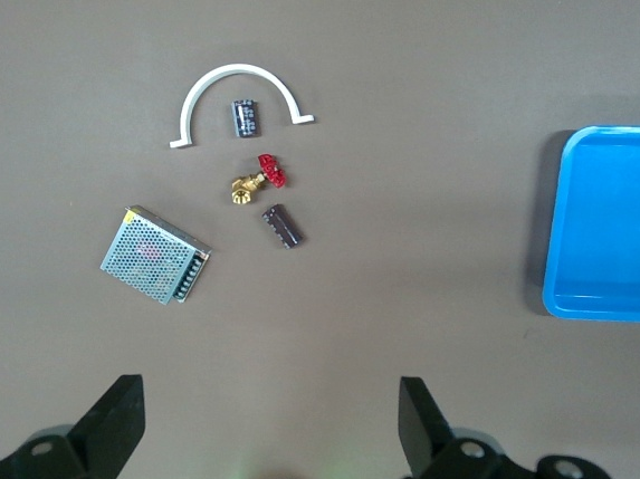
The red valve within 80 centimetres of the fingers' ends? Yes
